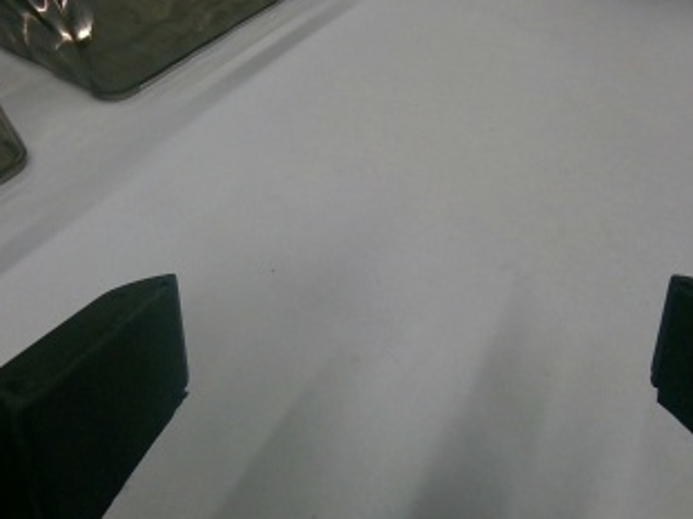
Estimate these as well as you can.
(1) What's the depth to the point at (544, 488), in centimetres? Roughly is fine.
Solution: 12 cm
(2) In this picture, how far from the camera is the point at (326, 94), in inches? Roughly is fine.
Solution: 8 in
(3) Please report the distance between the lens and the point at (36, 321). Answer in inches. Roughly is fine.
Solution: 6 in
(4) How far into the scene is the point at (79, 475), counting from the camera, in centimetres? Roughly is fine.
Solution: 6 cm
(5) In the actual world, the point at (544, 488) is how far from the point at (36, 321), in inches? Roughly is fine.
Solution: 6 in
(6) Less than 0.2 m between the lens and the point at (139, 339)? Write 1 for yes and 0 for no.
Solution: 1
